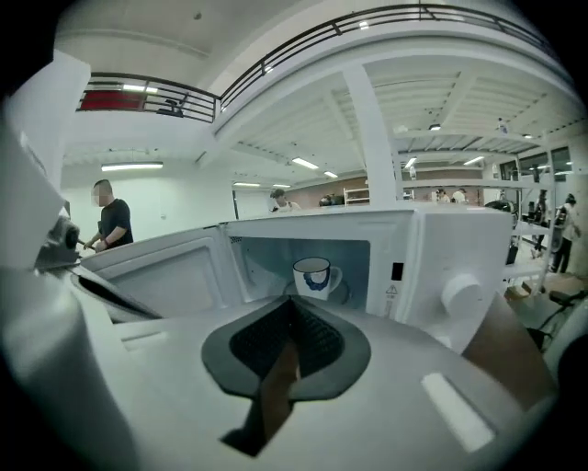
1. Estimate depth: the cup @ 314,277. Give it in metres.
About 0.239 m.
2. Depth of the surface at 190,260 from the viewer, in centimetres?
About 22.4 cm.
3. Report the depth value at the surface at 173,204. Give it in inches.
About 96.8 in.
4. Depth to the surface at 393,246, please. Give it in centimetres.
About 12.5 cm.
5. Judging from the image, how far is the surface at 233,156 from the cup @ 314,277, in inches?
About 145.3 in.
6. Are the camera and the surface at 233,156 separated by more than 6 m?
No.
